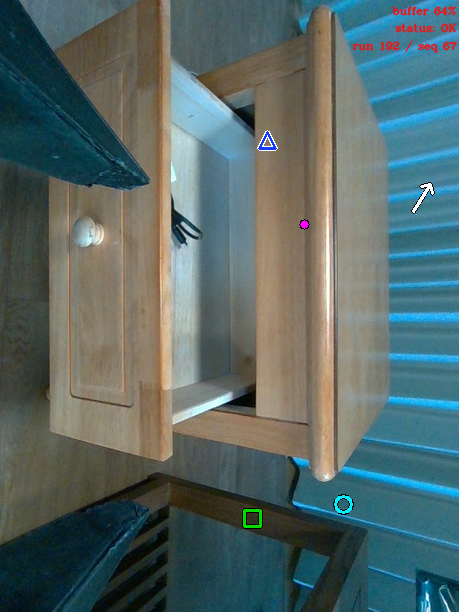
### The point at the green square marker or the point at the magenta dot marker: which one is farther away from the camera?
the point at the green square marker

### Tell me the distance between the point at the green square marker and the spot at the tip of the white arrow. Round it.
approximately 1.28 m

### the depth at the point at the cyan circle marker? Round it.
approximately 1.43 m

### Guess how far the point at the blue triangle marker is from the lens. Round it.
approximately 0.41 m

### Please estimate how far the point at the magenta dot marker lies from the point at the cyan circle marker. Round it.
approximately 1.38 m

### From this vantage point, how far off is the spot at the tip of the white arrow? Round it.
approximately 1.37 m

